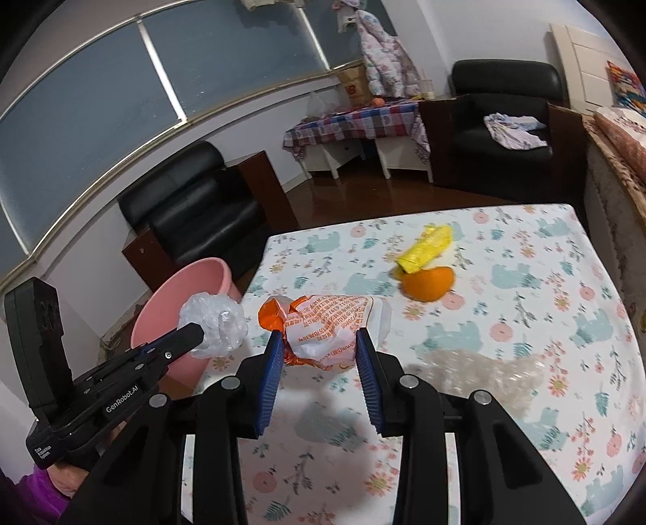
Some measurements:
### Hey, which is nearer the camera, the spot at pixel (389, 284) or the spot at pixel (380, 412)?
spot at pixel (380, 412)

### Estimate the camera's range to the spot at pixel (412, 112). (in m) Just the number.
1.117

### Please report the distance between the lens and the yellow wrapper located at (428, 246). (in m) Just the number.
0.270

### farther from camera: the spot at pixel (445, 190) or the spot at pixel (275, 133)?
spot at pixel (275, 133)

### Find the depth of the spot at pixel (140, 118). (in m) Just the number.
1.145

